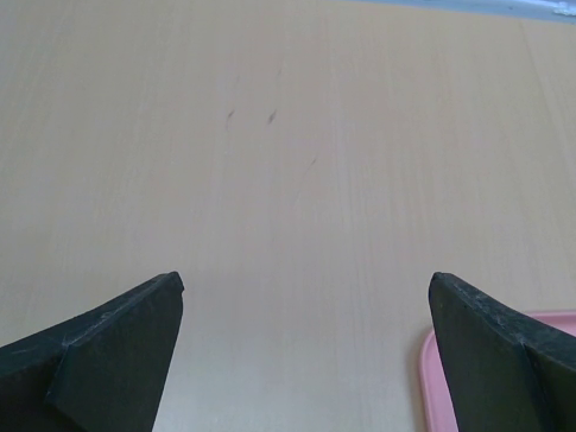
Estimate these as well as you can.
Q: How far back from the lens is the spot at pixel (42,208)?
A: The camera is 337 mm from the spot at pixel (42,208).
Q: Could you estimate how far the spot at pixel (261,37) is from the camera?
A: It's 431 mm away.
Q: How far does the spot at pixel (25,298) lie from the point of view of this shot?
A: I'd estimate 305 mm.
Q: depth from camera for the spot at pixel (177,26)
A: 433 mm or so.
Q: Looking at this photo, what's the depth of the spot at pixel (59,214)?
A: The spot at pixel (59,214) sits about 336 mm away.
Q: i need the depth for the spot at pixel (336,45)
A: Maybe 431 mm.
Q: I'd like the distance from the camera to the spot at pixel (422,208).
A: 350 mm.
